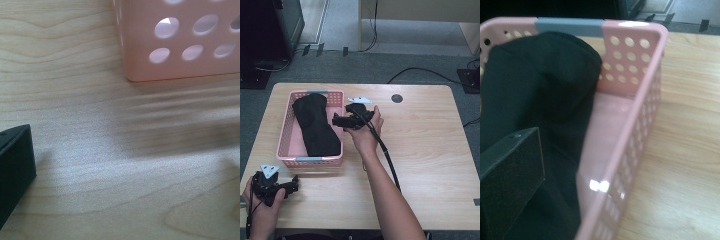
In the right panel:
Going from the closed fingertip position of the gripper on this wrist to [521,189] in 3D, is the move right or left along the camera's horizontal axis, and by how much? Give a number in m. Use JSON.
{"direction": "left", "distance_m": 0.050}

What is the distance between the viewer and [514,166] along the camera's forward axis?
0.233ft

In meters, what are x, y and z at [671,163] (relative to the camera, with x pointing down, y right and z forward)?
(0.040, 0.065, 0.191)

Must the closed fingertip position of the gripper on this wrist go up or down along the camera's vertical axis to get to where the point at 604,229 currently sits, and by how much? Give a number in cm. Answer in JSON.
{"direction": "down", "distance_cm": 6.2}

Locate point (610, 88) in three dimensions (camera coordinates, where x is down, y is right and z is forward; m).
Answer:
(-0.037, 0.013, 0.258)

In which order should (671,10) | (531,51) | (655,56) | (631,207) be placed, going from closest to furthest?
(655,56) → (631,207) → (531,51) → (671,10)

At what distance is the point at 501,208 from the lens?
6.6 cm

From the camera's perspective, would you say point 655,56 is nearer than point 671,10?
Yes

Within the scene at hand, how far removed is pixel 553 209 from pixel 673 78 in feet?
0.624

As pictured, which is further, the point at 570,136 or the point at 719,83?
the point at 719,83

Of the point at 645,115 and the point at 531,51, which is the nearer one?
the point at 645,115

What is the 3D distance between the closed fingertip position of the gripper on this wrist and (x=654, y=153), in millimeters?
99

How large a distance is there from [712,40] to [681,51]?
0.047 meters

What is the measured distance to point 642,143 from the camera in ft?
0.623

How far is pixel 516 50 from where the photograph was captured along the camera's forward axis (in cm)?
21.3

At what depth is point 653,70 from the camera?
0.150m

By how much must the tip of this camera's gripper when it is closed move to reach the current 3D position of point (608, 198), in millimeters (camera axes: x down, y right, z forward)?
(38, -19, 13)

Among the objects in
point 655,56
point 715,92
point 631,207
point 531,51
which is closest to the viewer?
point 655,56

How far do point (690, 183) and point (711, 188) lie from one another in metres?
0.017

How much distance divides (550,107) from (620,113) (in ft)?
0.270

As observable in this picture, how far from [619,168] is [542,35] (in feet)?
0.515

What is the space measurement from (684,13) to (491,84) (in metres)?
1.631

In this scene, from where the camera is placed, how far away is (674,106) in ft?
0.749

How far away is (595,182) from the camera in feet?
0.658

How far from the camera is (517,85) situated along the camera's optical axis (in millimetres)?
172

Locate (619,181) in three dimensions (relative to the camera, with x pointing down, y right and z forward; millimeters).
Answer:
(41, 13, 144)

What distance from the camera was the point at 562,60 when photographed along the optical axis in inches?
7.86
